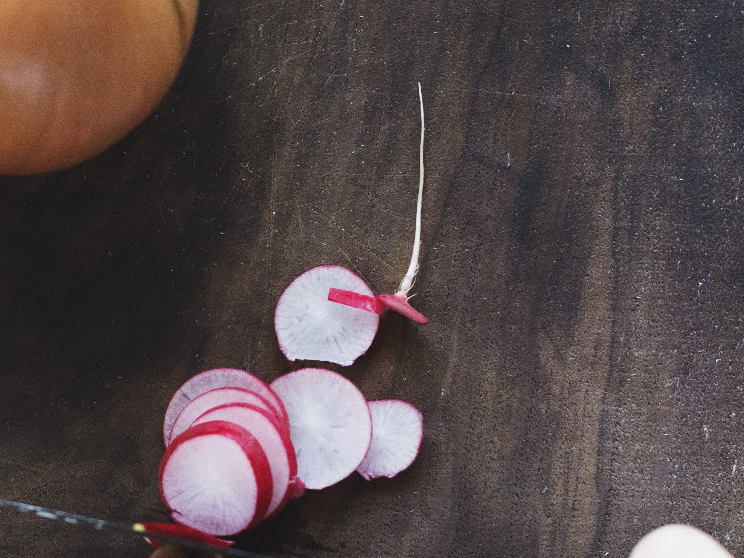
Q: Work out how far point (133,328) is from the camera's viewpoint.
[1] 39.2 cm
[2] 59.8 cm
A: [1] 39.2 cm
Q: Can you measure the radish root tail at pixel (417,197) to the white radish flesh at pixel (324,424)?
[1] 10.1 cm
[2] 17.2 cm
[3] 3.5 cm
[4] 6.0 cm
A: [4] 6.0 cm
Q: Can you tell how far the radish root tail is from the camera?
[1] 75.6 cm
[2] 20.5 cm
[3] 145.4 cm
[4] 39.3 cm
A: [4] 39.3 cm
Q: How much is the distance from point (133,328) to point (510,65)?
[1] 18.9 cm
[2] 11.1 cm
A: [2] 11.1 cm
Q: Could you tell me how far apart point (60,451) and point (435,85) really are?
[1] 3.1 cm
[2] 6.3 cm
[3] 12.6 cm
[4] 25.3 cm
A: [3] 12.6 cm
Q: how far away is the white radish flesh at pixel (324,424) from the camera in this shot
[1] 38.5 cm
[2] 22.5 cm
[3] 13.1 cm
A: [1] 38.5 cm
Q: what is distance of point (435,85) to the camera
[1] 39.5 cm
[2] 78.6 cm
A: [1] 39.5 cm
